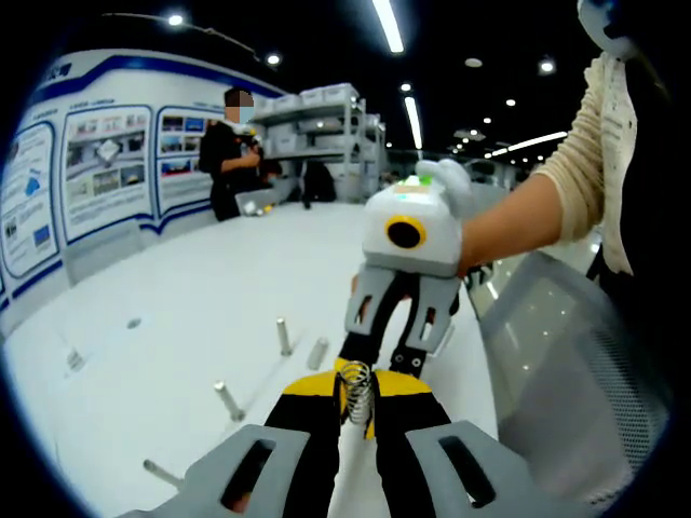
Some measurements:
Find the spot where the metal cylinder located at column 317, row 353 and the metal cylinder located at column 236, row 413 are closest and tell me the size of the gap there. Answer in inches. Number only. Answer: 4.0
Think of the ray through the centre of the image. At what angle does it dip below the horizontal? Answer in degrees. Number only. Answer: 21
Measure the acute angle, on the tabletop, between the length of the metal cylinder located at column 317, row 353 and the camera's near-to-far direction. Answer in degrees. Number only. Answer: 16
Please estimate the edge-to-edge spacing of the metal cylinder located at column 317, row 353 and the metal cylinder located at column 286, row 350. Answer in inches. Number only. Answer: 1.0
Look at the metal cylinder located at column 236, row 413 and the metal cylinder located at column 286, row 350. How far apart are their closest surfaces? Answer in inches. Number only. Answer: 4.1
